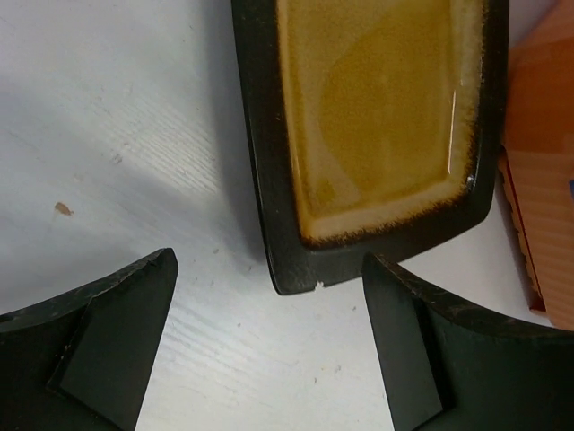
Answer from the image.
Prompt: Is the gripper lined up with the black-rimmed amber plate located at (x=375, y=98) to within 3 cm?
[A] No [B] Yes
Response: A

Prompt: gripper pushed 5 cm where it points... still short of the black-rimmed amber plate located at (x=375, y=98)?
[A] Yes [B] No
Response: A

